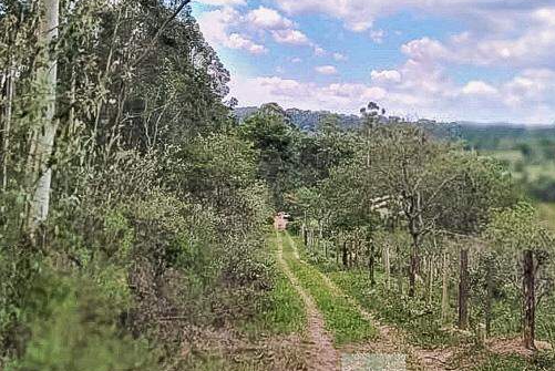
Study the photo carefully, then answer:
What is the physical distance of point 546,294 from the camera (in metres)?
12.5

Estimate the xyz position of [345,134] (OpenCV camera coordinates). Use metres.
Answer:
(3.55, -2.65, 33.16)

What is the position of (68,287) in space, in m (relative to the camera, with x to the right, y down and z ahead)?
(-0.87, 0.43, 2.87)

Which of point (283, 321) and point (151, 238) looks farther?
point (283, 321)

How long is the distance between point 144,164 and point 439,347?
578 centimetres

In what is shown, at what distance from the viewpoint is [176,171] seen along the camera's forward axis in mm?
13809

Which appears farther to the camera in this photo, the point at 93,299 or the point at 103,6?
the point at 103,6

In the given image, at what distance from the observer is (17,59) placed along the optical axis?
451 centimetres

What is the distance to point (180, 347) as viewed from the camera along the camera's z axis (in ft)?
13.7

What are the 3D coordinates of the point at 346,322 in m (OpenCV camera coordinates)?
(1.22, 2.39, 11.29)

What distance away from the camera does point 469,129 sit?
438cm

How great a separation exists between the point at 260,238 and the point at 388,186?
646 cm

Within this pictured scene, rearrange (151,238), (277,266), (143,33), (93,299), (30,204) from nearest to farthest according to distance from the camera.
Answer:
(93,299), (30,204), (151,238), (143,33), (277,266)

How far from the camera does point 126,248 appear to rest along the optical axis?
4.13 metres

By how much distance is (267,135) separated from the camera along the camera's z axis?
37763 millimetres

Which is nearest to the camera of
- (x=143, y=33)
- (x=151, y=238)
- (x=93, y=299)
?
(x=93, y=299)

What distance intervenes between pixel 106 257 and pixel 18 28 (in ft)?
6.59

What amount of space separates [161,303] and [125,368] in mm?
2351

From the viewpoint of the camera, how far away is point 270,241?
70.9ft

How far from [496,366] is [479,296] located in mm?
6524

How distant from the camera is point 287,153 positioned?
130 ft

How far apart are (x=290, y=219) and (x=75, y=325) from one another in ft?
114
